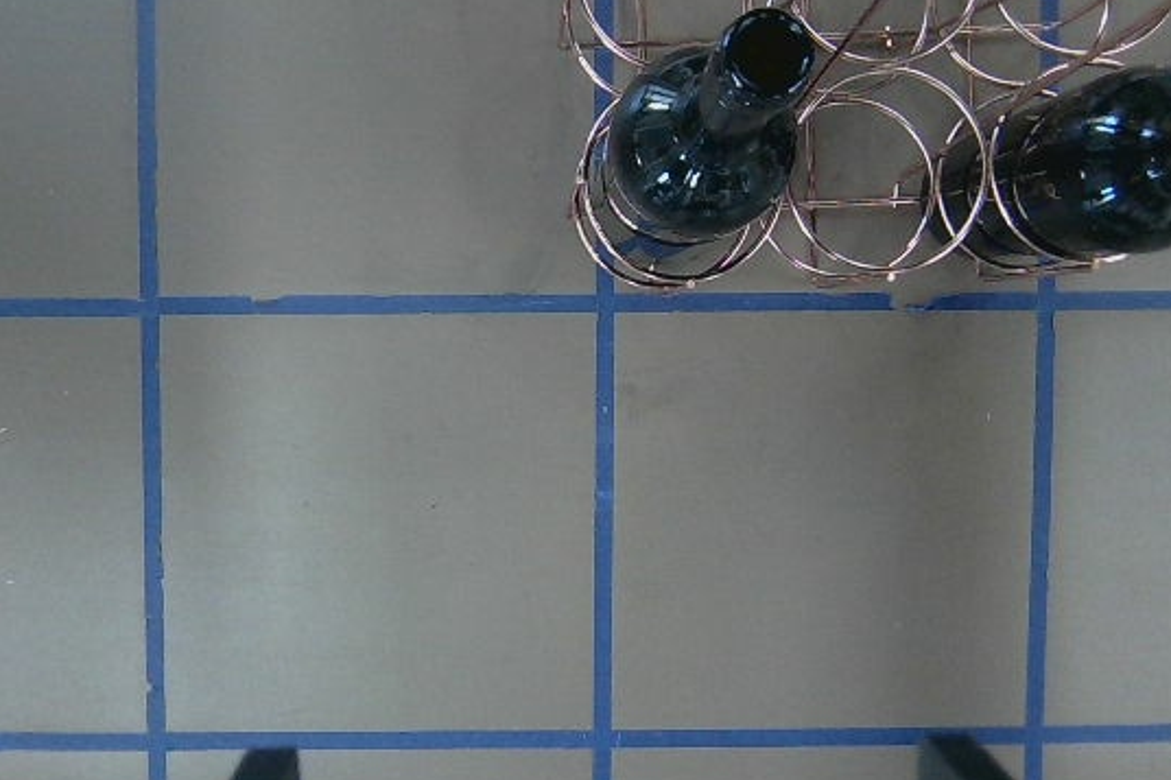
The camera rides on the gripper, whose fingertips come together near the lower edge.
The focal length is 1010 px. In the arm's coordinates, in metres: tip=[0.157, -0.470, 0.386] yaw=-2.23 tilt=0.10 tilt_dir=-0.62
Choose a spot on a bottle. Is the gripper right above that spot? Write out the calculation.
Bottle: at (1106, 171)
Spot straight below the gripper: (555, 499)
Error right in the picture ~ 0.206 m
Error up in the picture ~ 0.138 m
Picture right, in the arm's axes = (cos(yaw), sin(yaw)) = (cos(-2.23), sin(-2.23)) = (-0.612, -0.790)
Picture up, in the arm's axes = (-sin(yaw), cos(yaw)) = (0.790, -0.612)
Move = error right * picture right + error up * picture up = 0.206 * (-0.612, -0.790) + 0.138 * (0.790, -0.612) = (-0.017, -0.247) m
New position = tip + move = (0.157, -0.470) + (-0.017, -0.247) = (0.140, -0.717) m
Length of the move = sqrt((-0.017)**2 + (-0.247)**2) = 0.248 m
Lined up (within 0.02 m)? 0.248 >= 0.02, so no
